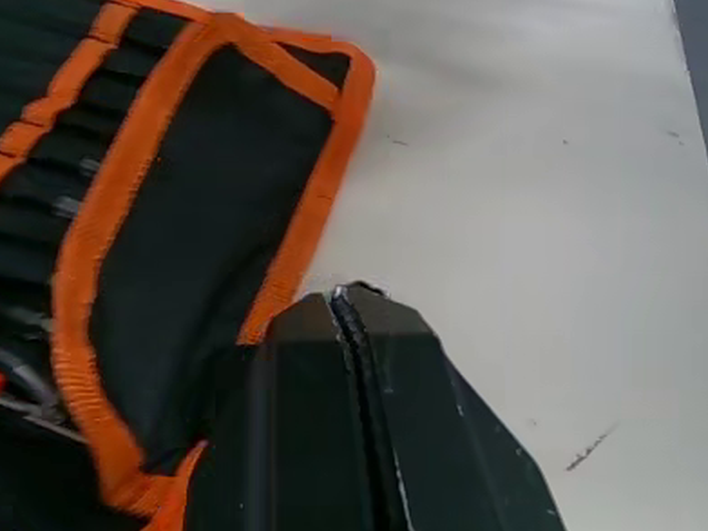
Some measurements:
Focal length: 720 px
Q1. Which is closer: point (247,62), point (125,265)?
A1. point (125,265)

Q2. How far from the camera would you say point (310,415) is, in centimeters? Leave out the unit.
A2. 6.6

Q3. Please tell me the depth of point (109,356) as seen from the camera. Use centimeters. Leave out the unit.
A3. 15.9

Q4. Work out how far point (277,301) is from the camera's viewpoint. Use centimeters. Leave out the unit.
A4. 18.7

Q5. point (248,301) further than 40 cm from cam
(Y/N)
A5. N

Q6. So how far is point (343,401) from point (109,356), in centimeters? Leave out the unit.
A6. 10.7

Q7. Depth reading at point (343,401), in centimeters? Leave out the unit.
A7. 6.8

Q8. Give me the direct distance from point (248,301) to point (277,301). Use centimeters. Leave out the unit.
A8. 0.8

